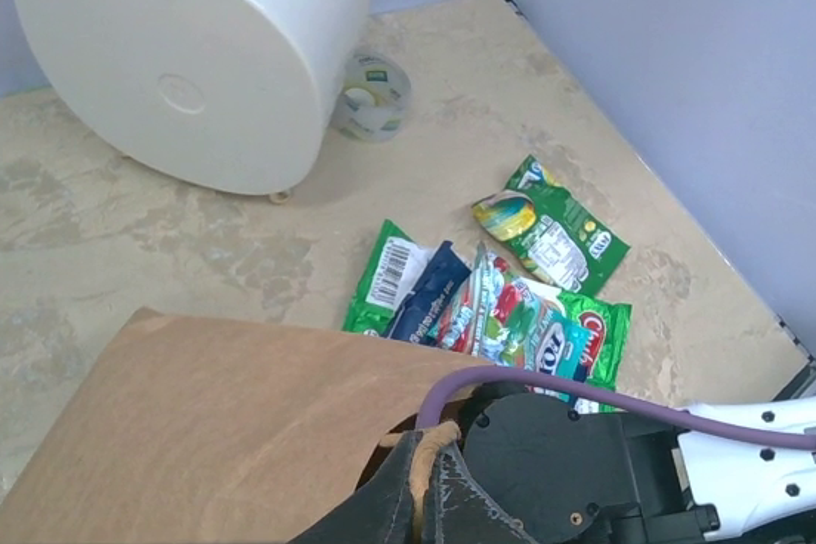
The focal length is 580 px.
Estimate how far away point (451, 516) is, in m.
0.09
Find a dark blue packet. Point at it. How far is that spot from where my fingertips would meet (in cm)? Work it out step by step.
Where the fingertips would meet: at (427, 441), depth ≈ 14.8 cm
Dark blue packet: at (444, 274), depth ≈ 56.4 cm
Forward = object depth - fingertip depth = 56.4 - 14.8 = 41.6 cm
Right of the fingertips ≈ -0.7 cm
Down from the fingertips ≈ -9.4 cm
Total distance = √(forward² + right² + down²) = √(41.6² + (-0.7)² + (-9.4)²) = 42.7 cm
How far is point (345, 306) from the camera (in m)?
0.57
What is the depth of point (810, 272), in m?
0.74
